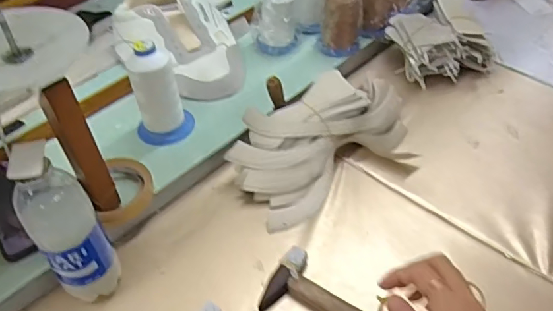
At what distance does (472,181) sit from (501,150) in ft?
0.26

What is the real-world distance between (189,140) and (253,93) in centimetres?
13.3

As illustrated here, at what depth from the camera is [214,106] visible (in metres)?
0.75

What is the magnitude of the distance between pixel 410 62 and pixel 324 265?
37.0 centimetres

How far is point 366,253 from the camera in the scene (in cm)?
58.5

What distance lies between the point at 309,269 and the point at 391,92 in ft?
0.94

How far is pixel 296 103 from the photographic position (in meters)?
0.69

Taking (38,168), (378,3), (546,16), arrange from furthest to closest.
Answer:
(546,16) > (378,3) > (38,168)

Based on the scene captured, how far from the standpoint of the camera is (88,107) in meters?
0.75

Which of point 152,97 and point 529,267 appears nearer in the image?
point 529,267

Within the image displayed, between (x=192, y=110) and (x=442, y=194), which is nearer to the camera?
(x=442, y=194)

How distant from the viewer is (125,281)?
57.7cm

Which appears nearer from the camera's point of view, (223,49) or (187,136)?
(187,136)

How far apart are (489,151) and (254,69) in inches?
14.71

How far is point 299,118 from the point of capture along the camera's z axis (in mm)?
667

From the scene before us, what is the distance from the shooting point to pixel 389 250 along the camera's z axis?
582mm

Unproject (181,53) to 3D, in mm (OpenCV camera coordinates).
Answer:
(-146, -157, 768)

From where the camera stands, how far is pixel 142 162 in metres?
0.66

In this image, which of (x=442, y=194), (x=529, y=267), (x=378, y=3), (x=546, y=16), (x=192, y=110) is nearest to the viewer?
(x=529, y=267)

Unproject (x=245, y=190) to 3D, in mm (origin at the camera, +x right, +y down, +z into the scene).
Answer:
(-39, 44, 641)

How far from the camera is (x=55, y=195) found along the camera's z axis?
1.528 ft

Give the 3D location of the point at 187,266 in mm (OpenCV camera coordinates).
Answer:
(-106, 131, 590)

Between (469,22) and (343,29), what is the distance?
0.23 m
